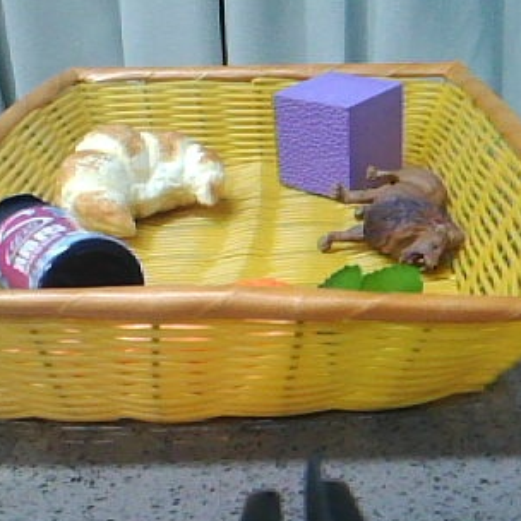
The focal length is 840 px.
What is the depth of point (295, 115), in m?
0.521
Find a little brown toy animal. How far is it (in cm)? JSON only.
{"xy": [405, 225], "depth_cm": 42.3}
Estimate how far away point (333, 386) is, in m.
0.290
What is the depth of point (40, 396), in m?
0.291
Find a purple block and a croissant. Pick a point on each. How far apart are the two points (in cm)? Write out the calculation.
Purple block: pixel (336, 119), depth ~ 50.0 cm
Croissant: pixel (127, 173), depth ~ 48.7 cm
Difference in the image plane ~ 12.6 cm
Depth difference = 50.0 - 48.7 = 1.3 cm
Straight-line distance = sqrt(difference in the image plane**2 + depth difference**2) = sqrt(12.6**2 + 1.3**2) = 12.7 cm
